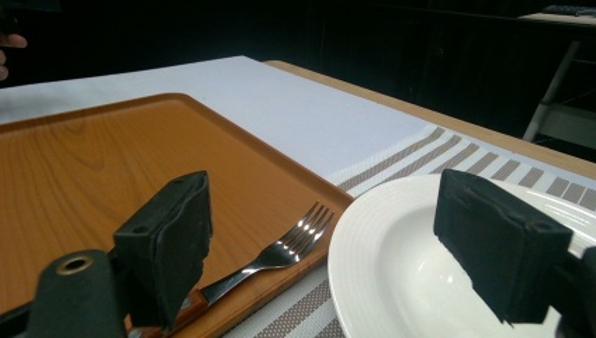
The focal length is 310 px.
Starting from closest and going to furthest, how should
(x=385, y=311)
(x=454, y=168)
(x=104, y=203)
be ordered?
(x=385, y=311)
(x=104, y=203)
(x=454, y=168)

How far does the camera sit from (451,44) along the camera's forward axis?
154.5 centimetres

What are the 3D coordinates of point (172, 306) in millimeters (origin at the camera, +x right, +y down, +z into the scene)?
(-28, 30, 67)

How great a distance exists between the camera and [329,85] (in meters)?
0.59

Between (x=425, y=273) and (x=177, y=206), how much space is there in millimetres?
181

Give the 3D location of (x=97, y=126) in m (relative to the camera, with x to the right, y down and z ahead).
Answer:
(-0.252, -0.054, 0.383)

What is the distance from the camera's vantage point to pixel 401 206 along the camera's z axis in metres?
0.23

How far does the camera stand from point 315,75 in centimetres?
66.7

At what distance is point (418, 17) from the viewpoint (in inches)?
44.01

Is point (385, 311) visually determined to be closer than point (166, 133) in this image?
Yes

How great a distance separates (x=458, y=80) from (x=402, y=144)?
154.0 cm

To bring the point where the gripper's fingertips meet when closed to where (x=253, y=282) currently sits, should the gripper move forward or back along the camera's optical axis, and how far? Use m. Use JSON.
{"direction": "forward", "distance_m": 0.085}

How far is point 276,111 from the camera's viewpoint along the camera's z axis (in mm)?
447

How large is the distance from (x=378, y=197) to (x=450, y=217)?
0.453 feet

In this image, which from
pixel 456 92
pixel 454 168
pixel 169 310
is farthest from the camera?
pixel 456 92

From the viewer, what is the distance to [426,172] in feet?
1.05

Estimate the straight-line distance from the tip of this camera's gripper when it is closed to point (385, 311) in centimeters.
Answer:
9.0

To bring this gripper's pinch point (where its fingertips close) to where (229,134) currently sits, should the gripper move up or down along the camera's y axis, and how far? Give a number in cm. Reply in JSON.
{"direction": "up", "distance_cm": 4.8}

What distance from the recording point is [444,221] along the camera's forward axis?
0.09 meters

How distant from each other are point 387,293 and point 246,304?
0.266 ft

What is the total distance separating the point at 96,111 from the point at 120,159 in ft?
0.47

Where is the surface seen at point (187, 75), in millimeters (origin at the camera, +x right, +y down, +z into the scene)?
(-210, -179, 583)

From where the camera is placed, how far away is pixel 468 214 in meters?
0.08

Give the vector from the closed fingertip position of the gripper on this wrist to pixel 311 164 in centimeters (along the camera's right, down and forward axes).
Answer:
(0.6, -1.2, 21.7)

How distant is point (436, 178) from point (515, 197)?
18.4 cm

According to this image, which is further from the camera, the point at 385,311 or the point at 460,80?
the point at 460,80

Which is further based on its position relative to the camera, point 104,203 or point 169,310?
point 104,203
